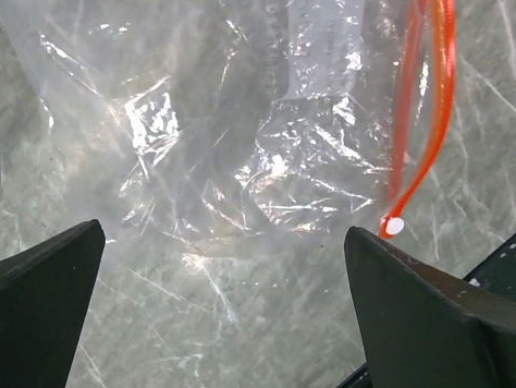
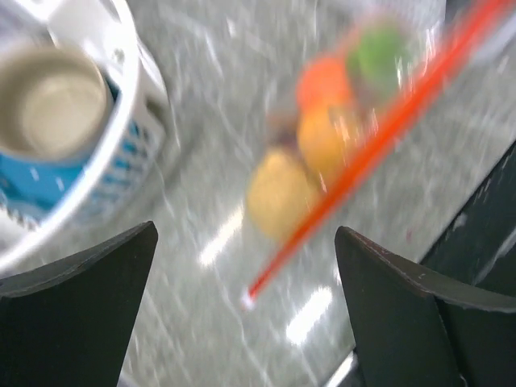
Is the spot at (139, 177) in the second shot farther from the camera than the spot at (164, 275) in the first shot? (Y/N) Y
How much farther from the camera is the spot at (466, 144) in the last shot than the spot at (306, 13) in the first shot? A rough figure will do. 5 inches
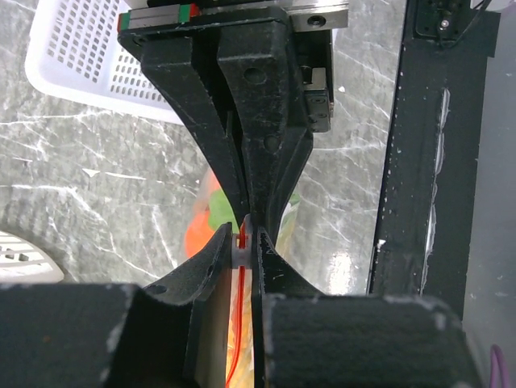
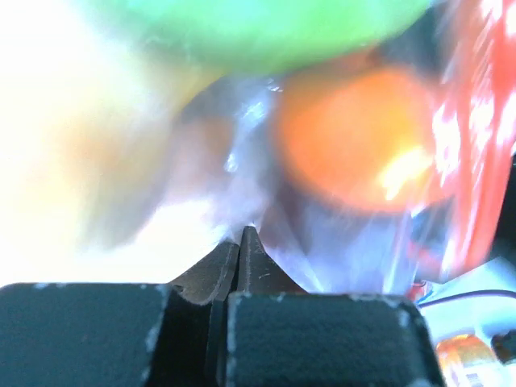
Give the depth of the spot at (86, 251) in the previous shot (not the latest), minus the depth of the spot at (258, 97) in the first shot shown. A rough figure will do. 6 inches
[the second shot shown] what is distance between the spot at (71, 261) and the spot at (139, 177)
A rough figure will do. approx. 14 inches
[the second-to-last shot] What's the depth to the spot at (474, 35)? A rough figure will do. approx. 17 inches
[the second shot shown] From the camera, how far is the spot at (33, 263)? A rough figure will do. approx. 19 inches
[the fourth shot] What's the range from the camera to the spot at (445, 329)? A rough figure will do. approx. 19 inches
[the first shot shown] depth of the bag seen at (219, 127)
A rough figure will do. approx. 12 inches
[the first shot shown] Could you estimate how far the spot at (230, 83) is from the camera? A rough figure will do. approx. 12 inches
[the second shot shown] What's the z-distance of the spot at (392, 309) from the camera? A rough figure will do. approx. 3 inches
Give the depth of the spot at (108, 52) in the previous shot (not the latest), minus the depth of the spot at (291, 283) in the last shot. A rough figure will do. 15 inches
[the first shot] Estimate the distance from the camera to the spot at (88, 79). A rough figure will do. approx. 12 inches
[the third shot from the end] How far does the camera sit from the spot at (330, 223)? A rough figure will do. approx. 17 inches
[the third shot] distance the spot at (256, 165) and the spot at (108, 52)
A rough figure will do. approx. 18 inches
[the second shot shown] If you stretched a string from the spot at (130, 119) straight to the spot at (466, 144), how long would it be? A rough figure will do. approx. 17 inches
